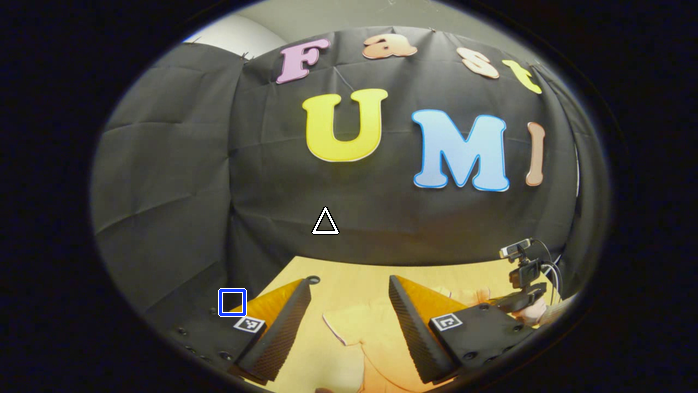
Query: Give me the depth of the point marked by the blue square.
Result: Roughly 721 millimetres.
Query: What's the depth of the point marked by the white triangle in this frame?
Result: Roughly 706 millimetres.
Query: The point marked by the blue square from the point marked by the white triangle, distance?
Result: Roughly 883 millimetres.
